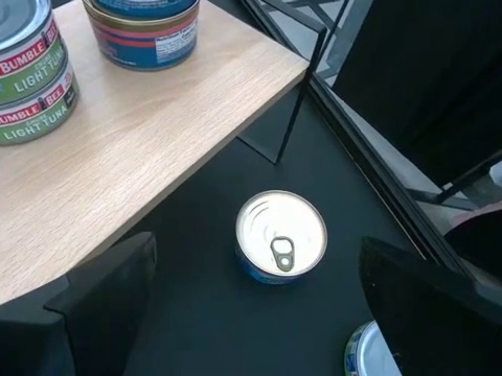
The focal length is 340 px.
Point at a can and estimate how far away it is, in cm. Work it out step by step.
Pixel: (281, 230)
Edges: (281, 191), (281, 283)
Size in the image = 283 - 191 = 92 px
Physical size ≈ 8.7 cm
Distance from the camera = focal length * physical size / size in the image = 340 * 8.7 / 92 = 32.2 cm
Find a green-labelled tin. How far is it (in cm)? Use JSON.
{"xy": [9, 124], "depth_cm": 19.5}
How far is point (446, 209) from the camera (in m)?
1.373
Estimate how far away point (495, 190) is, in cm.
117.4
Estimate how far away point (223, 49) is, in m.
0.277
